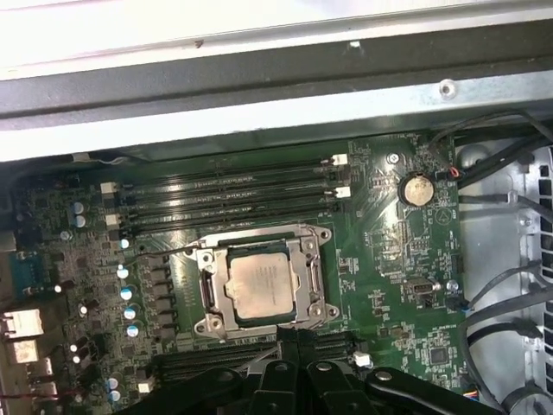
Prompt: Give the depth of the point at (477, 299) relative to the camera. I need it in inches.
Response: Approximately 8 in.

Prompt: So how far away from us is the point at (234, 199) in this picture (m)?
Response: It's 0.24 m away.

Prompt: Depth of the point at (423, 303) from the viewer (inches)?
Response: I'd say 9 in.

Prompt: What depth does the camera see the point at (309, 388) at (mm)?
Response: Estimated at 110 mm.

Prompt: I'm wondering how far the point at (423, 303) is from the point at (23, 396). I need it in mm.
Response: That's roughly 273 mm.

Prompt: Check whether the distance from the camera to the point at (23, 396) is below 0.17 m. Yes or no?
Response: no

